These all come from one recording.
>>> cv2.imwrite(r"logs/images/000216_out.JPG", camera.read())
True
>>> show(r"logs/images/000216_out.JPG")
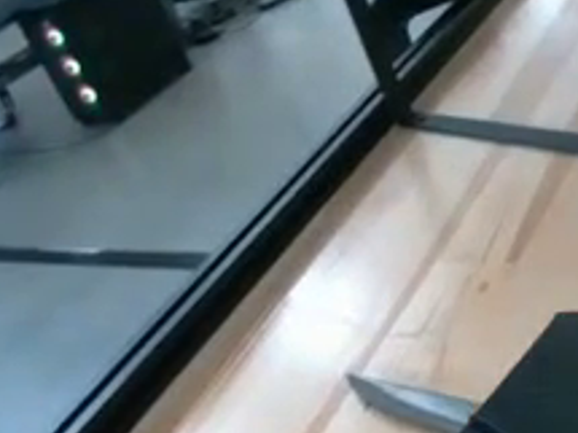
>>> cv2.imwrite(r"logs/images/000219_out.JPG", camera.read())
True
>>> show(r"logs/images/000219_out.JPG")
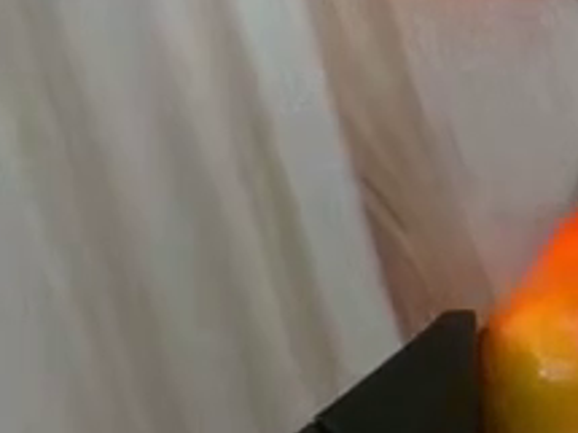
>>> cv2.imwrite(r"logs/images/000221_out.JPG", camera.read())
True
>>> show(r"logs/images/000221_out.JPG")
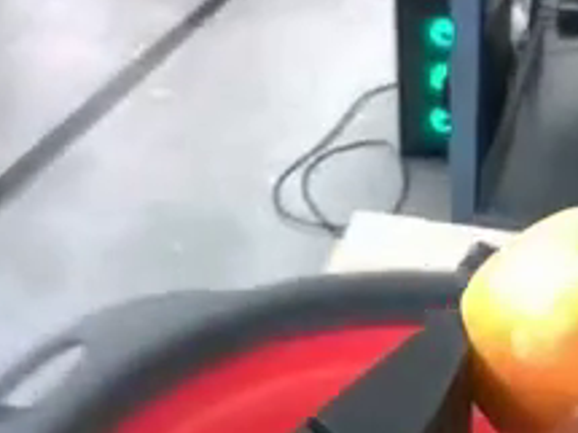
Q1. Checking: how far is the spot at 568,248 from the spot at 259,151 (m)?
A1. 2.25 m

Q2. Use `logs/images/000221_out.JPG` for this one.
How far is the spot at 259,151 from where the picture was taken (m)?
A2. 2.34 m

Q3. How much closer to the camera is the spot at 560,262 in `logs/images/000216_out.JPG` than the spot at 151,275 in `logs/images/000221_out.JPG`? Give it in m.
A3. 1.61 m

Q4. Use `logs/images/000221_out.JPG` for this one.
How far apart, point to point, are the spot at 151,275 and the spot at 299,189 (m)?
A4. 0.41 m

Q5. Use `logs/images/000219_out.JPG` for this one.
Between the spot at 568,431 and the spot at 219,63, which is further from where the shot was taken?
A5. the spot at 219,63

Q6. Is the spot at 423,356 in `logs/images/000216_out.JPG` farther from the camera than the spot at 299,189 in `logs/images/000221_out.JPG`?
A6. no

